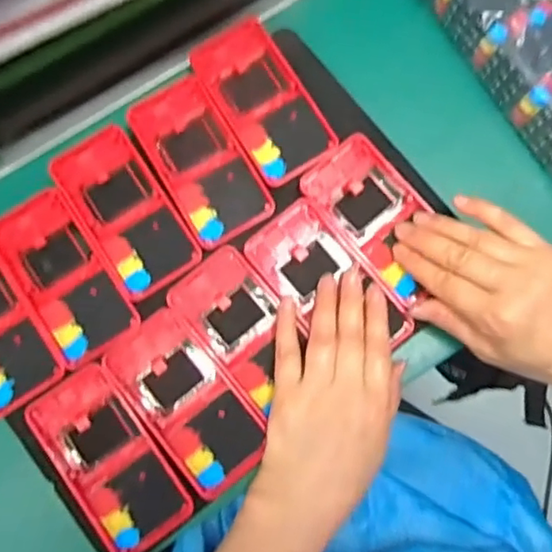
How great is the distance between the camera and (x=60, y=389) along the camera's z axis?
0.42 metres

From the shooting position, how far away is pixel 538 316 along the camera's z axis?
0.38 metres

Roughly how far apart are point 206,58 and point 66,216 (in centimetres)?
16.1

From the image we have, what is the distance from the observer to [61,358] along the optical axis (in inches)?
16.65

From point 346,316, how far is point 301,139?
0.446 feet

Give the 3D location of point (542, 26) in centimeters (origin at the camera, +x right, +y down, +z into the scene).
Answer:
(19.3, -18.1, 43.2)

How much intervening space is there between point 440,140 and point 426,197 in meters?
0.08

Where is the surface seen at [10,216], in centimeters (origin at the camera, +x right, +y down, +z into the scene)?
(-19.4, -4.4, 43.7)

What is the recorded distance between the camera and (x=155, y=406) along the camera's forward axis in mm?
423

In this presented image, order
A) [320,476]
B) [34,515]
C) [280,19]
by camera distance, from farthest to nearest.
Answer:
[34,515] > [280,19] > [320,476]

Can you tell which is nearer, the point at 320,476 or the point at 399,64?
the point at 320,476

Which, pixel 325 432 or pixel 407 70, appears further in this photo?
pixel 407 70

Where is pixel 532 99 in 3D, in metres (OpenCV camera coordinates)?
(0.184, -0.127, 0.430)

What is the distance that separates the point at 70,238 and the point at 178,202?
85 mm

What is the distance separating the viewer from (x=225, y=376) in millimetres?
420

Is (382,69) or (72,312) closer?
(72,312)

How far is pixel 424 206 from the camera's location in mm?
433

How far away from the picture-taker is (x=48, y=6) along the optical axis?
0.32 meters

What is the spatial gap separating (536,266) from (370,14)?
252 mm

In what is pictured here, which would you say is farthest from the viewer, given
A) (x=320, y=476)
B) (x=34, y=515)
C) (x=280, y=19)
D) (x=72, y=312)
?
(x=34, y=515)

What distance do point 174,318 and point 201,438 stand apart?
86 millimetres

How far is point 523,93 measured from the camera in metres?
0.44

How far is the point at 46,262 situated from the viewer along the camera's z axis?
0.44m
